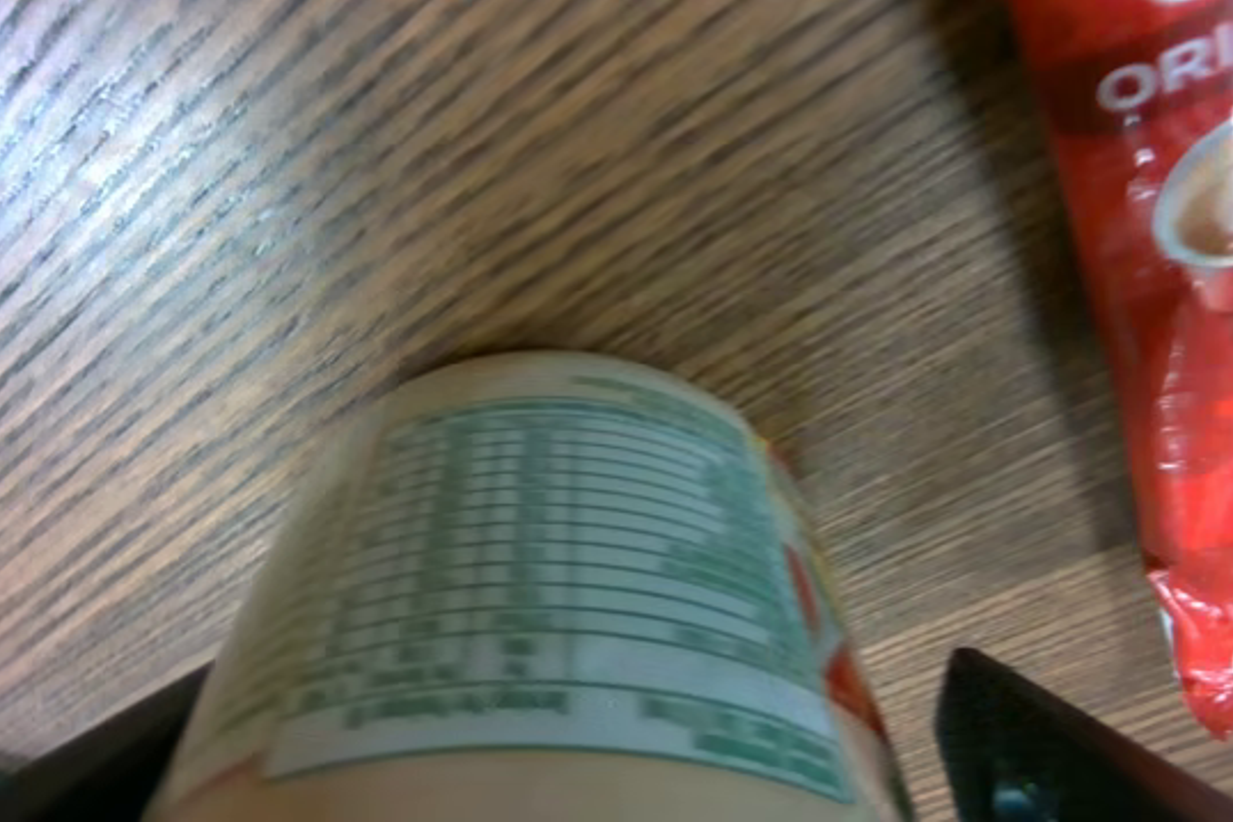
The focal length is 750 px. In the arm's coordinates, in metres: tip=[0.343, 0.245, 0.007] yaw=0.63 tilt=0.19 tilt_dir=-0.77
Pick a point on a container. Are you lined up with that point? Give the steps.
Container: pixel (551, 594)
Going straight down, the gripper lands at: (607, 567)
Offset right in the image ≈ -0.005 m
Offset up in the image ≈ 0.037 m (measured parallel to the ground, though from here the point appears below the landing spot)
Image right, in the arm's axes = (cos(yaw), sin(yaw)) = (cos(0.63), sin(0.63)) = (0.808, 0.589)
Image up, in the arm's axes = (-sin(yaw), cos(yaw)) = (-0.589, 0.808)
Move = offset right × image right + offset up × image up = -0.005 × (0.808, 0.589) + 0.037 × (-0.589, 0.808) = (-0.026, 0.027) m
New position = tip + move = (0.343, 0.245) + (-0.026, 0.027) = (0.317, 0.272) m
Length of the move = √((-0.026)² + 0.027²) = 0.037 m
Lined up (within 0.02 m)? 0.037 ≥ 0.02, so no
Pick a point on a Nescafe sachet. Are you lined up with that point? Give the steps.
Nescafe sachet: pixel (1227, 342)
Going straight down, the gripper lands at: (607, 567)
Offset right in the image ≈ 0.065 m
Offset up in the image ≈ 0.044 m
Image right, in the arm's axes = (cos(yaw), sin(yaw)) = (cos(0.63), sin(0.63)) = (0.808, 0.589)
Image up, in the arm's axes = (-sin(yaw), cos(yaw)) = (-0.589, 0.808)
Move = offset right × image right + offset up × image up = 0.065 × (0.808, 0.589) + 0.044 × (-0.589, 0.808) = (0.027, 0.074) m
New position = tip + move = (0.343, 0.245) + (0.027, 0.074) = (0.370, 0.319) m
Length of the move = √(0.027² + 0.074²) = 0.079 m
Lined up (within 0.02 m)? 0.079 ≥ 0.02, so no
